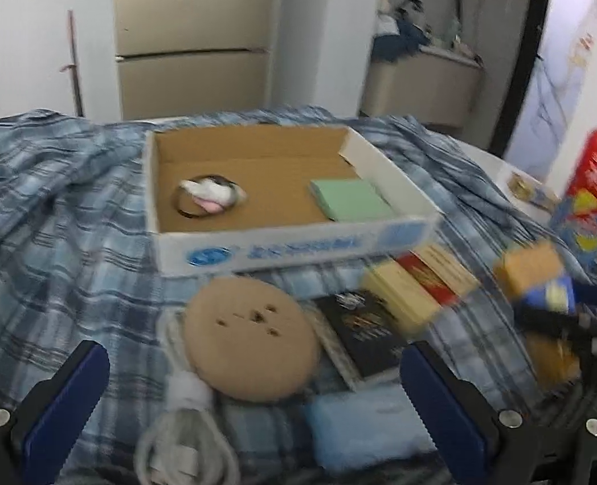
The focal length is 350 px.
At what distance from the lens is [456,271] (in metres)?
0.261

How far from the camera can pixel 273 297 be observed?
0.213 metres

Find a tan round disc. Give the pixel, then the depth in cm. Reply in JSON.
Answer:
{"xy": [249, 340], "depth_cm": 18.2}

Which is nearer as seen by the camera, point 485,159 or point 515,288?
point 515,288

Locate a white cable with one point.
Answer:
(181, 444)

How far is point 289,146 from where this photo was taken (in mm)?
398

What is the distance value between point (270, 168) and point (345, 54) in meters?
1.170

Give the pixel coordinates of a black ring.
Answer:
(208, 195)

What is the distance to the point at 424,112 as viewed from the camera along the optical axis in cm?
164.3

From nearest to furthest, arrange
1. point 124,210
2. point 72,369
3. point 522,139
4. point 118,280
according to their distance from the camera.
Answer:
point 72,369 → point 118,280 → point 124,210 → point 522,139

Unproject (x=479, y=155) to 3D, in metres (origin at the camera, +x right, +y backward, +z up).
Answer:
(0.337, -0.568, 0.155)

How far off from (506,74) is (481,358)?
6.807ft

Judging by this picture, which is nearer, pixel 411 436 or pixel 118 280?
pixel 411 436

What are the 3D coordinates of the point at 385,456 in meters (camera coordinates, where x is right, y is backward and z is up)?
(0.044, -0.138, -0.099)

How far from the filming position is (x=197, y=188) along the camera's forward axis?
280 mm

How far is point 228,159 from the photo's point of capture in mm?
378

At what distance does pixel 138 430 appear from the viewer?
149 mm

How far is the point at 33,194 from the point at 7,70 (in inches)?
58.20

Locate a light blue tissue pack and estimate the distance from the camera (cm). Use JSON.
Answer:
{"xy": [365, 427], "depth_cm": 14.8}

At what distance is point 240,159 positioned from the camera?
1.253 feet

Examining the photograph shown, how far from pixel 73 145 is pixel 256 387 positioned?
0.379 metres
